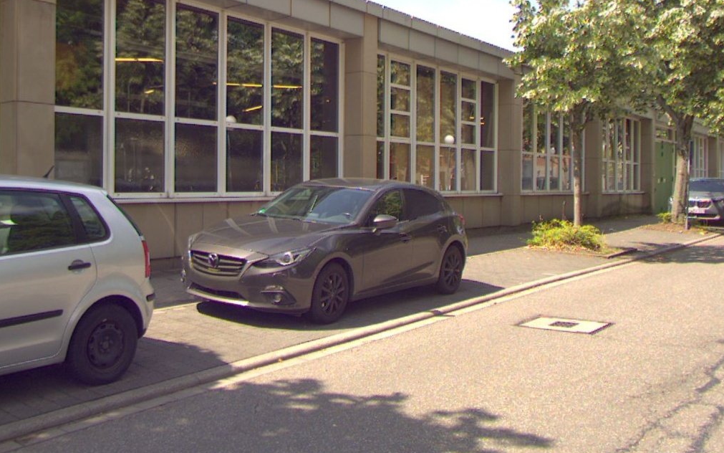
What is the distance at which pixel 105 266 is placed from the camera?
4.92 meters

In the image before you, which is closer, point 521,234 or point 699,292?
point 699,292

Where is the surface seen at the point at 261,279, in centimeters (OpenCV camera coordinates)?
(-102, 51, 705)

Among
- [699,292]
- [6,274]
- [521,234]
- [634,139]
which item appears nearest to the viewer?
[6,274]

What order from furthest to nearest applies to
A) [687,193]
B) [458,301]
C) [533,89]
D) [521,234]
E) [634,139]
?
[634,139]
[687,193]
[521,234]
[533,89]
[458,301]

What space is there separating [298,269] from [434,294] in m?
2.74

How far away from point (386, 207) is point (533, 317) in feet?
7.47

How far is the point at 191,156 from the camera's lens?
41.7 ft

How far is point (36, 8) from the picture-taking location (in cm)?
821

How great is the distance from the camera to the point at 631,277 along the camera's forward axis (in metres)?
11.6

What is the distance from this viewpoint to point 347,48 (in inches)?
570

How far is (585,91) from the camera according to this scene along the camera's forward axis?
14.0 m

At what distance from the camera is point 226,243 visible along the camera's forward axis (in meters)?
7.11

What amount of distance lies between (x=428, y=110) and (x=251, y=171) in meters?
5.73

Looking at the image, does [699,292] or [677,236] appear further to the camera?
[677,236]

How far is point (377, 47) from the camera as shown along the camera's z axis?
51.7ft

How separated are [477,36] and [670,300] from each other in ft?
35.8

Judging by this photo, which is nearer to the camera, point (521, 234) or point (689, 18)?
point (521, 234)

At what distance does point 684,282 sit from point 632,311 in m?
3.05

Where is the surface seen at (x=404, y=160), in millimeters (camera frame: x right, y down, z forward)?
(976, -1511, 17081)

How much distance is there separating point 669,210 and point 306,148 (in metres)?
15.0

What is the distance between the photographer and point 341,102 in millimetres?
14538

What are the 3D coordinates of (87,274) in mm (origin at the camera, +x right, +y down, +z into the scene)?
(-1937, 334, 4775)
